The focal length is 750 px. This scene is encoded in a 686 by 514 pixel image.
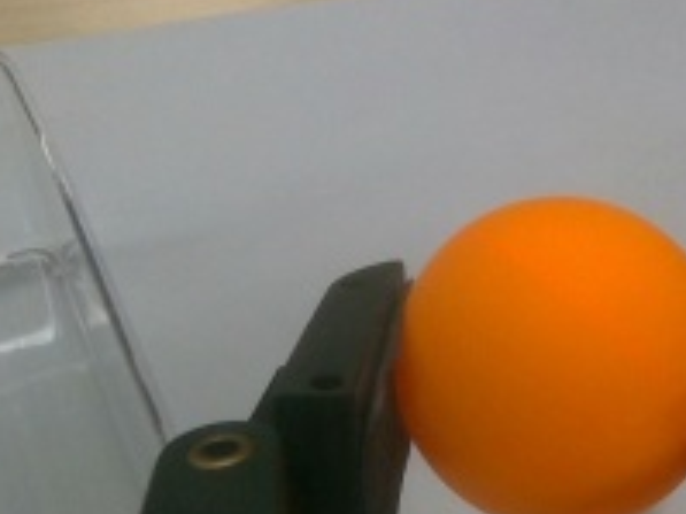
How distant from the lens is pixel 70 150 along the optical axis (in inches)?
11.51

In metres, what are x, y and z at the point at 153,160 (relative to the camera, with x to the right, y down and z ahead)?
(-0.068, -0.035, 0.293)

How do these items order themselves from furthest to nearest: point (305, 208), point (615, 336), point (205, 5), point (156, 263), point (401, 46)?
point (205, 5) → point (401, 46) → point (305, 208) → point (156, 263) → point (615, 336)

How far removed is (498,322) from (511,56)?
1.028 feet

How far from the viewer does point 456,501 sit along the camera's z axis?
8.45 inches

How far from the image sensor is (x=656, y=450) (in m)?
0.067

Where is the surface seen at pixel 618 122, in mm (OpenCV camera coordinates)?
(128, -63, 334)

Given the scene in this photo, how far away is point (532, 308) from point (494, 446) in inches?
0.55

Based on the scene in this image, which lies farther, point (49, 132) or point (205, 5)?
point (205, 5)

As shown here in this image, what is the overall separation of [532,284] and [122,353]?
0.614 feet

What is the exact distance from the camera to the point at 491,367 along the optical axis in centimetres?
6.9

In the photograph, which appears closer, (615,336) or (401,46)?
(615,336)

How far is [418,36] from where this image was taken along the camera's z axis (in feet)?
1.177

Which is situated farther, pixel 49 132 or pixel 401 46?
pixel 401 46

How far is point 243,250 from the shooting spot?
10.58 inches

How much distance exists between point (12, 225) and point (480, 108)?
187 mm

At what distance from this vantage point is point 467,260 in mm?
74

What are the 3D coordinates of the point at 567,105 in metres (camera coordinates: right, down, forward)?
(0.104, -0.071, 0.339)

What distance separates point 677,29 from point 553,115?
123 mm

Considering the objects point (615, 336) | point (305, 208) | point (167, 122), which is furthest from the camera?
point (167, 122)

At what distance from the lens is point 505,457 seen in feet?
0.228

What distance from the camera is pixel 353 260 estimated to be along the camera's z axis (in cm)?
27.0
